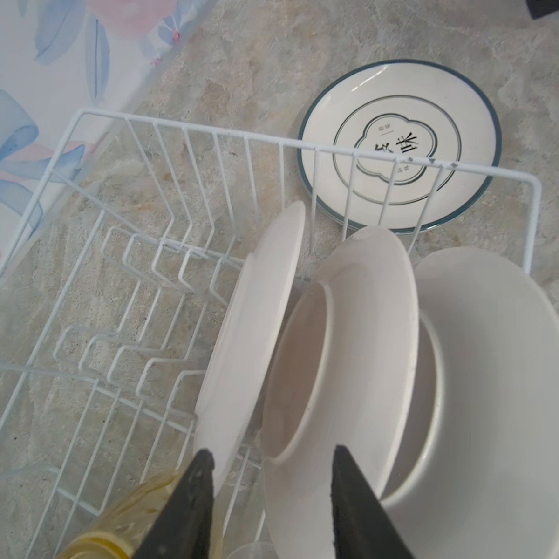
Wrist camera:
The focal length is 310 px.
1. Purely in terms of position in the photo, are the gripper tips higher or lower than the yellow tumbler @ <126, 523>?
higher
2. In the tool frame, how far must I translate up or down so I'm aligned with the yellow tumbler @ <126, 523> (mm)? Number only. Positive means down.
101
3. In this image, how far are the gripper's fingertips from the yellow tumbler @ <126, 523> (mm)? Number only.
133
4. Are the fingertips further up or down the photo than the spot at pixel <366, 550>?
up
